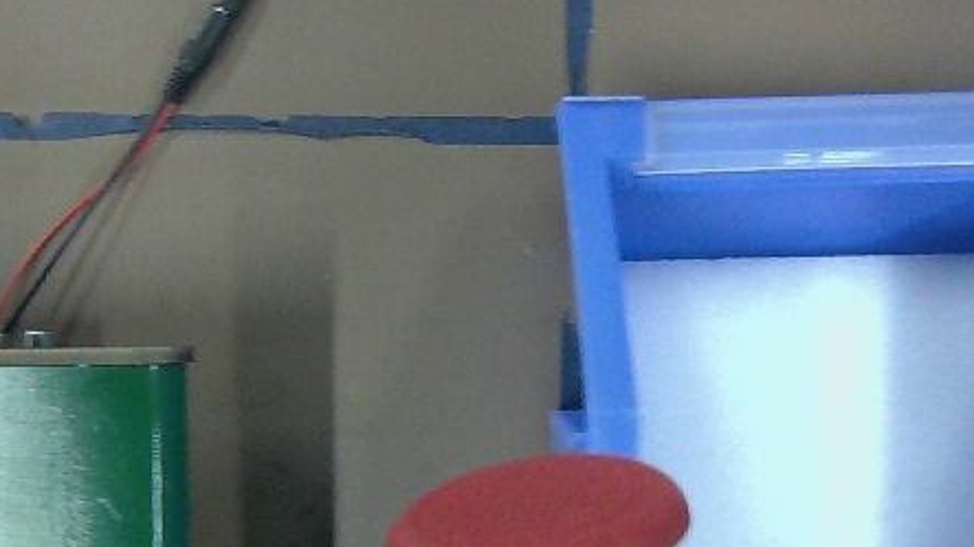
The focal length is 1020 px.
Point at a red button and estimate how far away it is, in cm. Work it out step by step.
Position in the image: (535, 543)
Opposite edges: (388, 543), (676, 543)
Size in pixels = 676 − 388 = 288 px
Real size ≈ 3.9 cm
Distance from the camera = focal length × real size / size in pixels = 1020 × 3.9 / 288 = 13.8 cm
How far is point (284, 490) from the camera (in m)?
0.380
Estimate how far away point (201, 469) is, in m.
0.379
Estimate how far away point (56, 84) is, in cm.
37.5
